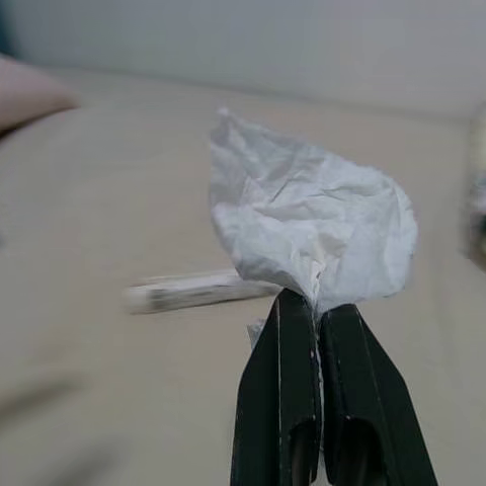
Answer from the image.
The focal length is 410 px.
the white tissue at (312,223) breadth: 0.07 metres
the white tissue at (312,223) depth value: 0.13 metres
